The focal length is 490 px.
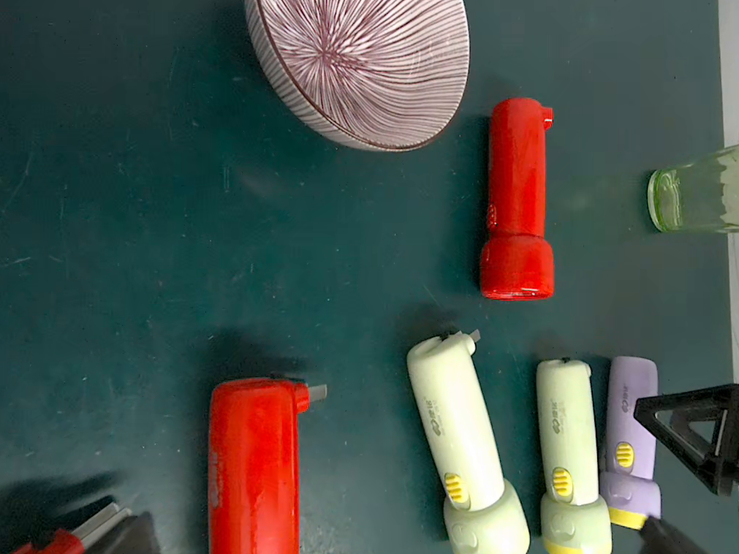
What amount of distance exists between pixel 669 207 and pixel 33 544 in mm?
503

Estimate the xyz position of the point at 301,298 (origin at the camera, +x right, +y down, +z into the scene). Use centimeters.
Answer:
(-3.3, 1.0, 24.8)

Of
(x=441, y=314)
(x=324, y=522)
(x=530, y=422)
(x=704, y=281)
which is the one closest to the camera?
(x=324, y=522)

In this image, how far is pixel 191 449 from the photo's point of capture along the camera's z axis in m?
0.22

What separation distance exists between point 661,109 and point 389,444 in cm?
43.1

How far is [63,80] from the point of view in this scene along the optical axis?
0.19 meters

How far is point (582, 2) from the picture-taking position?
0.40 meters

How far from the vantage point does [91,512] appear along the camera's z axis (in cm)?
19.5

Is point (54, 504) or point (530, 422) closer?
point (54, 504)

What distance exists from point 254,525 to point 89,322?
3.82 inches

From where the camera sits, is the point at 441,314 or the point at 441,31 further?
the point at 441,314

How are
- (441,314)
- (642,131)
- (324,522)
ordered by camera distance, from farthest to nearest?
1. (642,131)
2. (441,314)
3. (324,522)

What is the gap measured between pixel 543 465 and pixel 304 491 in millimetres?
180

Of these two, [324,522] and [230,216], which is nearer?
[230,216]

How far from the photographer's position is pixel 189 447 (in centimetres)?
21.6

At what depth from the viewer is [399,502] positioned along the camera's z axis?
0.911ft

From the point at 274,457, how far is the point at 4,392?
97mm

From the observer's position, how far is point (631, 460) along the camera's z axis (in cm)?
36.4

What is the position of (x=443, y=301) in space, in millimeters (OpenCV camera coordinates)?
(46, 14, 302)

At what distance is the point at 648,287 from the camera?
453 millimetres

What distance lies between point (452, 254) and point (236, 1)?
0.571 feet

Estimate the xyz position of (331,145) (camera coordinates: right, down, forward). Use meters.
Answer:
(-0.019, -0.065, 0.260)

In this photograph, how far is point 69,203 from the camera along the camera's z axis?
19.4 cm
